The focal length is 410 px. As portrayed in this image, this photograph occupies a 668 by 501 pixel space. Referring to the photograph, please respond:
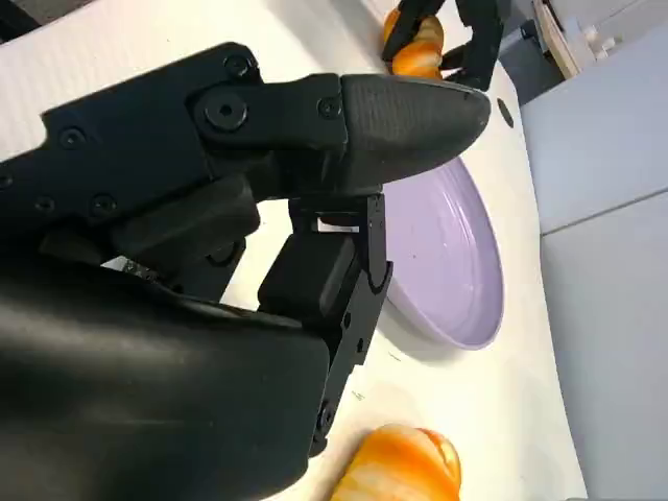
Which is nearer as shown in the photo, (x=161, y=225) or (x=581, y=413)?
(x=161, y=225)

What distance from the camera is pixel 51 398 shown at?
0.150 ft

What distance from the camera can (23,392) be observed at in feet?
0.146

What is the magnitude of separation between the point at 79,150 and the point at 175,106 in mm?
16

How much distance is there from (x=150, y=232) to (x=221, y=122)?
2.2 centimetres

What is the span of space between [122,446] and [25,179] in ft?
0.140

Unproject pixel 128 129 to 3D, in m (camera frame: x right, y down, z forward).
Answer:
(-0.033, -0.020, 0.065)

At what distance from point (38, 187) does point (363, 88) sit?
5.8cm

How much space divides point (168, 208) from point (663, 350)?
1.752 feet

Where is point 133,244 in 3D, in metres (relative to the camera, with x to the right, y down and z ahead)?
(-0.034, -0.002, 0.068)

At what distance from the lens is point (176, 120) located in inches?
2.65

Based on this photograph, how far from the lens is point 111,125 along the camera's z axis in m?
0.065

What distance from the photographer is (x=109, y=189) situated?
0.210ft

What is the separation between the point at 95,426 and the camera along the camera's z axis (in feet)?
0.158

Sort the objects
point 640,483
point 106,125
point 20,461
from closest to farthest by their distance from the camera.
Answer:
point 20,461 → point 106,125 → point 640,483

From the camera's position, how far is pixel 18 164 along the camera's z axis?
0.204 ft

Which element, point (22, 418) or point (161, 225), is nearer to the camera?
point (22, 418)

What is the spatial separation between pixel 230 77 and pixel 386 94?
0.030 metres

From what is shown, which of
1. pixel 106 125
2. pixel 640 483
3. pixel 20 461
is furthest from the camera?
pixel 640 483

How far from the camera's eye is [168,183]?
6.6 cm

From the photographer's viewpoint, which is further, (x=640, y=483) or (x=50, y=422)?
(x=640, y=483)

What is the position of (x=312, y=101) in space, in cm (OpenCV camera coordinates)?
(-0.4, -2.8, 7.4)

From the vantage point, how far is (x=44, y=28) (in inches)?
6.37
